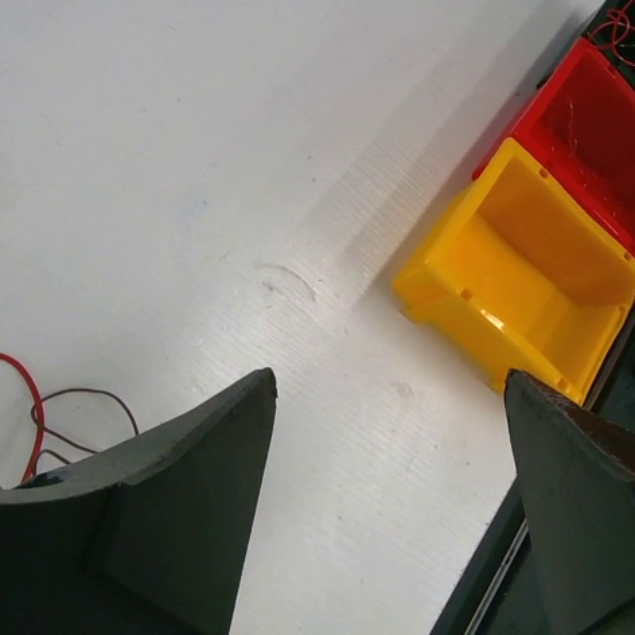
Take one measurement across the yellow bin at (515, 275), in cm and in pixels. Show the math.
Physical span ≈ 12.6 cm
Edges: (472, 356), (588, 218)
Apparent span = √((588 - 472)² + (356 - 218)²) = 180 px
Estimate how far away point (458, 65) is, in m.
0.444
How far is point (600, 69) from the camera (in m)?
0.399
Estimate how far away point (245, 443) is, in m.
0.121
